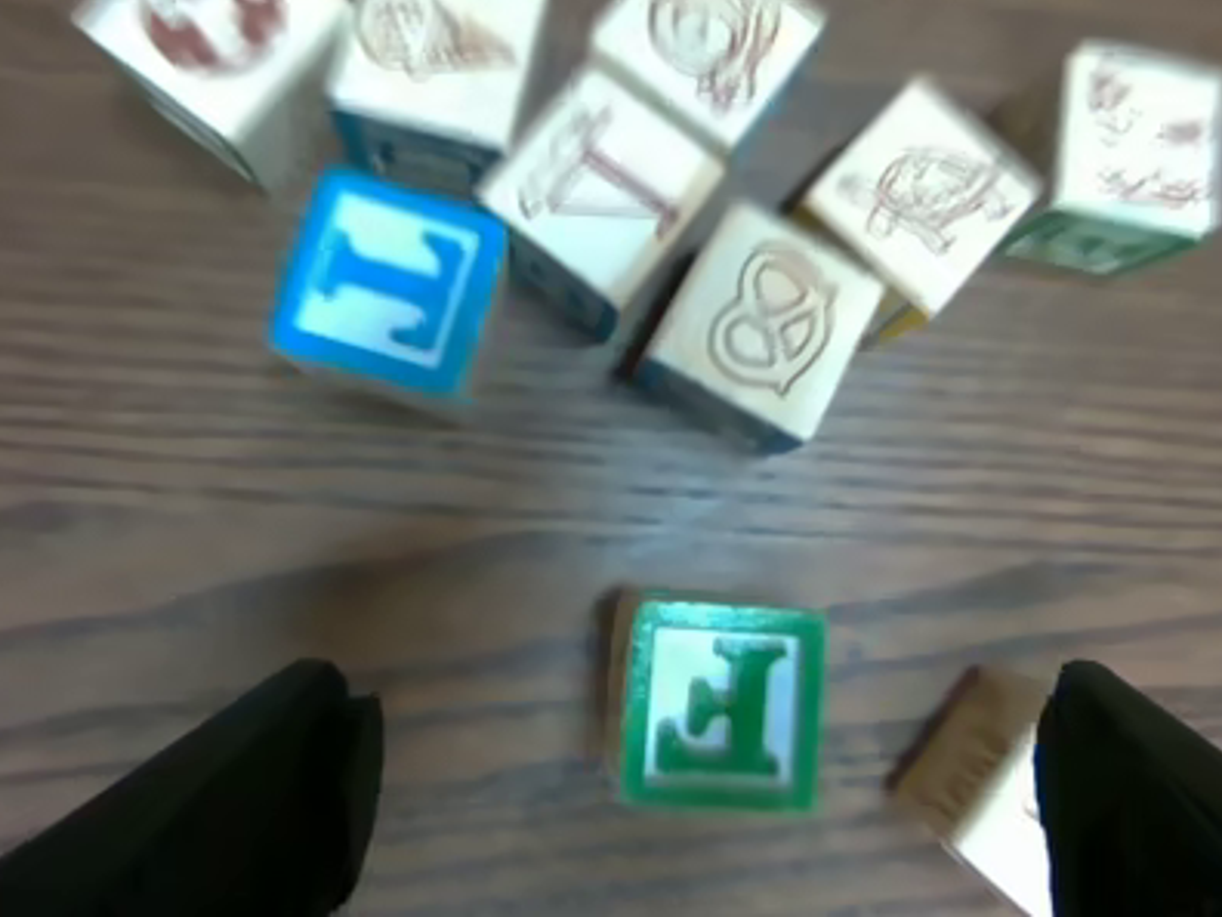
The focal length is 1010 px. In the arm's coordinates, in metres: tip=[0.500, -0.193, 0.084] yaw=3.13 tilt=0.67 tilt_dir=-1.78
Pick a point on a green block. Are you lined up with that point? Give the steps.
Green block: pixel (720, 705)
Spot straight below the gripper: (603, 654)
Offset right in the image ≈ 0.017 m
Offset up in the image ≈ -0.007 m
Image right, in the arm's axes = (cos(yaw), sin(yaw)) = (cos(3.13), sin(3.13)) = (-1.000, 0.012)
Image up, in the arm's axes = (-sin(yaw), cos(yaw)) = (-0.012, -1.000)
Move = offset right · image right + offset up · image up = 0.017 · (-1.000, 0.012) + (-0.007) · (-0.012, -1.000) = (-0.017, 0.007) m
New position = tip + move = (0.500, -0.193) + (-0.017, 0.007) = (0.483, -0.186) m
Distance to move = √((-0.017)² + 0.007²) = 0.018 m
Lined up (within 0.02 m)? 0.018 < 0.02, so yes
